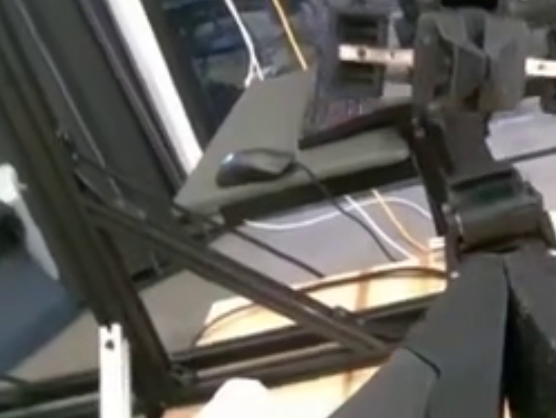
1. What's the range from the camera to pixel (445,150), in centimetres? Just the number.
72.8
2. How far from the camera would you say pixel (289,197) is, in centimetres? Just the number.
105.2
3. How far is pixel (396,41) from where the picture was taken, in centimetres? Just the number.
47.1
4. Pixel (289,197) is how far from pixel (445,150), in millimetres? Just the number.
360
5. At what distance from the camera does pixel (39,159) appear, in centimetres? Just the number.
66.4
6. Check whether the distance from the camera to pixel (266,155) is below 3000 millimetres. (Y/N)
Y.
